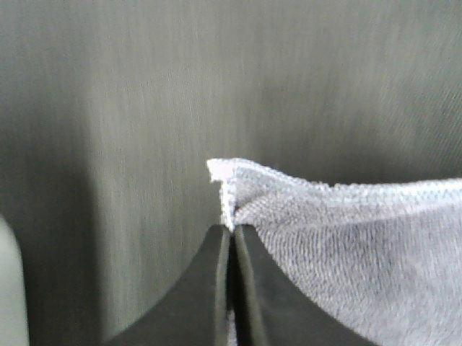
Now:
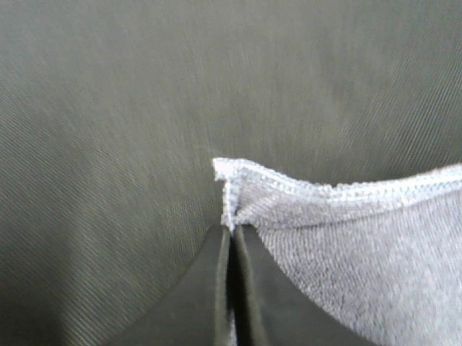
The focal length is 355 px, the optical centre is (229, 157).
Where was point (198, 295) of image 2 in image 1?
on the gripper
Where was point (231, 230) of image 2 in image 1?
on the gripper
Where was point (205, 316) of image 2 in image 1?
on the gripper
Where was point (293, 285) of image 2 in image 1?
on the gripper
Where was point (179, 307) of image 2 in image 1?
on the gripper
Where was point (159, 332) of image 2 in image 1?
on the gripper
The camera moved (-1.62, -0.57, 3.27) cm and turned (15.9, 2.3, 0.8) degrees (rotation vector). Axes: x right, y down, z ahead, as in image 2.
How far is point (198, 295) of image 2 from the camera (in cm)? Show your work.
Same point in image 1: it moves with the camera, so can't triangulate
Depth by eye ≈ 7.6 cm
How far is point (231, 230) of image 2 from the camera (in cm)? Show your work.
Same point in image 1: it moves with the camera, so can't triangulate
Depth by eye ≈ 11.2 cm
